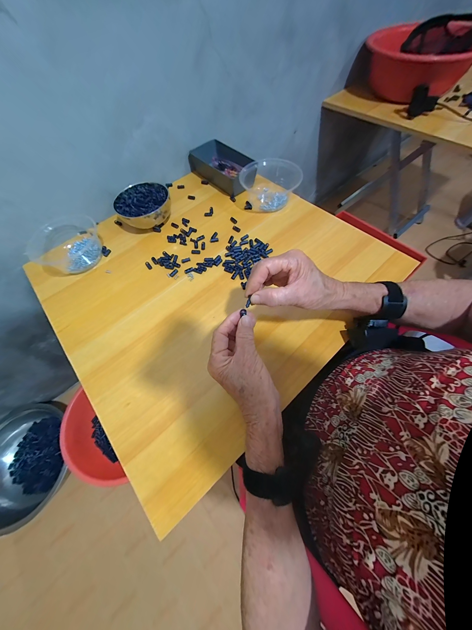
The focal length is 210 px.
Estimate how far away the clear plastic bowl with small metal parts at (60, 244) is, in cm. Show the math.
Edges: (27, 247), (103, 246)
Actual size ≈ 16.5 cm
Apparent size = sqrt((103 - 27)^2 + (247 - 246)^2) = 76 px
Depth = focal length * actual size / apparent size = 210 * 16.5 / 76 = 45.6 cm
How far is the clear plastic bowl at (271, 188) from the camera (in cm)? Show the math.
Edges: (238, 178), (302, 178)
Actual size ≈ 15.5 cm
Apparent size = 302 - 238 = 64 px
Depth = focal length * actual size / apparent size = 210 * 15.5 / 64 = 50.9 cm
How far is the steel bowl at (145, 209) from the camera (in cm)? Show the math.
Edges: (113, 206), (170, 206)
Actual size ≈ 13.7 cm
Apparent size = 170 - 113 = 57 px
Depth = focal length * actual size / apparent size = 210 * 13.7 / 57 = 50.5 cm
